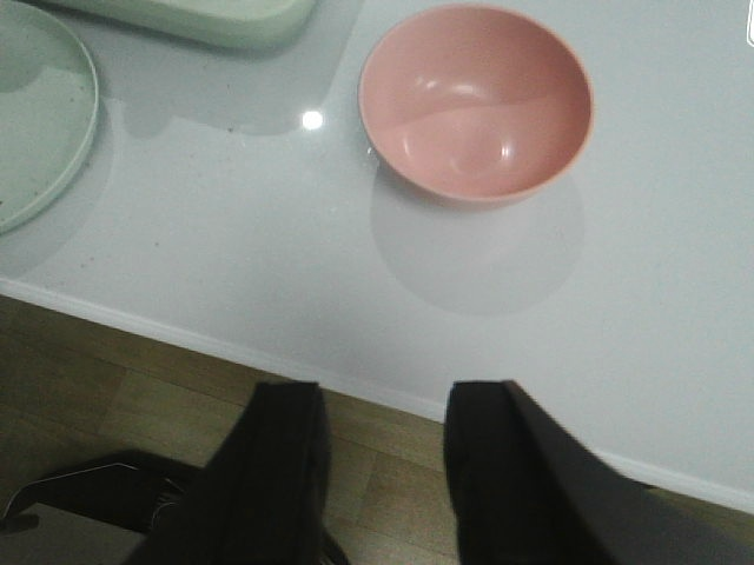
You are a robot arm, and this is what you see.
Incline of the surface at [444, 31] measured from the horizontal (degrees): 56
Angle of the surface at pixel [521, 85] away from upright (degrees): 35
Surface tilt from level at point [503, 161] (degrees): 12
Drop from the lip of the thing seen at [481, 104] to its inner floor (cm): 5
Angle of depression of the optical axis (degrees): 71
